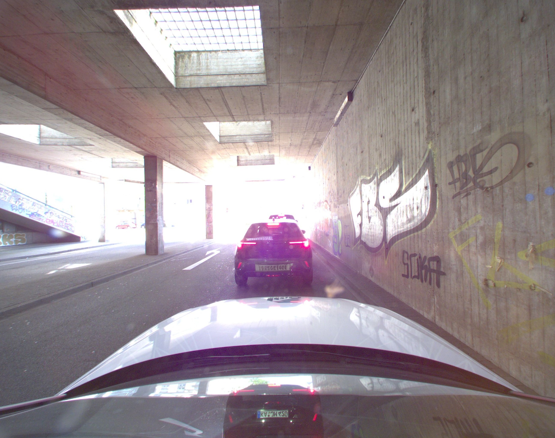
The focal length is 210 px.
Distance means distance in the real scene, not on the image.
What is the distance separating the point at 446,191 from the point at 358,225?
2.93 m

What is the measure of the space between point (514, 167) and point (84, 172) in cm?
1976

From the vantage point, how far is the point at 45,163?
11.7 meters

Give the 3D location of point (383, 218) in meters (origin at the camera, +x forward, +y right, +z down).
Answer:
(4.14, 2.03, 0.00)

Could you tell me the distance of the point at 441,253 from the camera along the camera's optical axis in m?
2.66

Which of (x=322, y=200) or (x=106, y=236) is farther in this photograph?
(x=106, y=236)

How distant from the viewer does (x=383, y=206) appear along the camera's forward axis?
4.09 meters

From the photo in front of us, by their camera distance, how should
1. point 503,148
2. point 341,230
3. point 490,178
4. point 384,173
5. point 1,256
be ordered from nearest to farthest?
1. point 503,148
2. point 490,178
3. point 384,173
4. point 341,230
5. point 1,256

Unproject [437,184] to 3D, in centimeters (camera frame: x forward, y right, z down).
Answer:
(269, 202, -43)

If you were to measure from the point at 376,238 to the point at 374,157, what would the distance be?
5.70 ft

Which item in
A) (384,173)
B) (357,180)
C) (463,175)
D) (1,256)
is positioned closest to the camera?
(463,175)

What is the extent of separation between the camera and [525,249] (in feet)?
5.75

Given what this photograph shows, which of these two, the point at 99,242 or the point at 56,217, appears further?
the point at 99,242

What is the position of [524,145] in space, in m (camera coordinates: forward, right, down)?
(1.73, 2.03, -0.59)

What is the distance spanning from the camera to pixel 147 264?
22.5 feet

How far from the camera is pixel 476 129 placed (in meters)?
2.17

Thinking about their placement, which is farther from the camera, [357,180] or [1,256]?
[1,256]

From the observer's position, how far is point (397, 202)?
11.9ft

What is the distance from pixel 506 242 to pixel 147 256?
966 cm

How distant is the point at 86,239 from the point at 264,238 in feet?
61.1

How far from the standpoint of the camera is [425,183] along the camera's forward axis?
2.92 meters

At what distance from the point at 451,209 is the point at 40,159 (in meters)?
17.3

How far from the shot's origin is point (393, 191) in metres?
3.73
